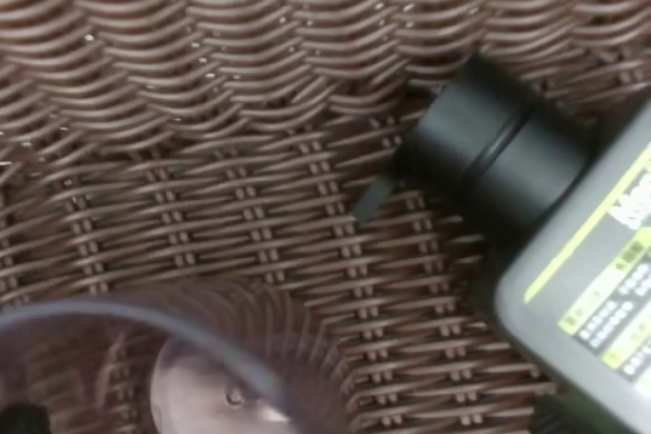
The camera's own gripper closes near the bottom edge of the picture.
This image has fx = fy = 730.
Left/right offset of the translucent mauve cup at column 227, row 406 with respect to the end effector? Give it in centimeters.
Left by 1.4 cm.
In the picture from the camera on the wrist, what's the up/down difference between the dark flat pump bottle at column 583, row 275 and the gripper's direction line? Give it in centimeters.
Up by 1.4 cm.
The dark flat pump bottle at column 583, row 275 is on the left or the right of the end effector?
Right.
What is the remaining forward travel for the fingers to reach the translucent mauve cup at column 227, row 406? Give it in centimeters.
Around 6.5 cm.
